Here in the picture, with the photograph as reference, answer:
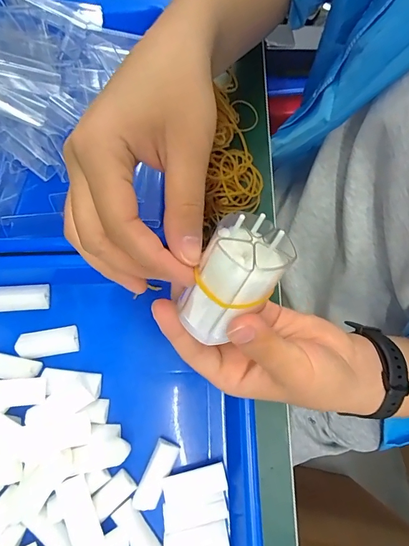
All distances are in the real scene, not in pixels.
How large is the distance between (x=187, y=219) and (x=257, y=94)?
0.250 m

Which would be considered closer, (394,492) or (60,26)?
(60,26)

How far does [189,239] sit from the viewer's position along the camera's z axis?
176 millimetres

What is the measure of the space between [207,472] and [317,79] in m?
0.350

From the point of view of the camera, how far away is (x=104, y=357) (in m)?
0.302

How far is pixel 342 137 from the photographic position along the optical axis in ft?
1.038

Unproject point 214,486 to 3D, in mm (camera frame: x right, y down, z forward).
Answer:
(7, 154, 265)

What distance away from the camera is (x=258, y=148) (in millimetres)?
359

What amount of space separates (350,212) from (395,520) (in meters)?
0.608

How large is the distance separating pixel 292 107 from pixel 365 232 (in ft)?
1.428

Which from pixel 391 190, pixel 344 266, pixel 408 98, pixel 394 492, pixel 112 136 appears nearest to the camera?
pixel 112 136

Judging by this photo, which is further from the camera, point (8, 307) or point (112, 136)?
point (8, 307)

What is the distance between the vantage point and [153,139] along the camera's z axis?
0.559 feet

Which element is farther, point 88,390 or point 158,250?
point 88,390

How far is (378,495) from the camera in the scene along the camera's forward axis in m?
0.777

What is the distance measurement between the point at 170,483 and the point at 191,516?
26 millimetres

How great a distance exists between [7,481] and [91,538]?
7.1 centimetres

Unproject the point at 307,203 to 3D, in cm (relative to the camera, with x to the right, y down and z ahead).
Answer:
(10.2, -6.9, 36.7)

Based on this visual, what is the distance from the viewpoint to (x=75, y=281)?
0.316 m

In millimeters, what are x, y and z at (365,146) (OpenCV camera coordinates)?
(122, -96, 279)

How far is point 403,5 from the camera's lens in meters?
0.214

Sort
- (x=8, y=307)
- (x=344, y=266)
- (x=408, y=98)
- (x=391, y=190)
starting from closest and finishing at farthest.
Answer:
(x=408, y=98) → (x=391, y=190) → (x=8, y=307) → (x=344, y=266)

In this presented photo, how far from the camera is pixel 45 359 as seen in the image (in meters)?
0.297
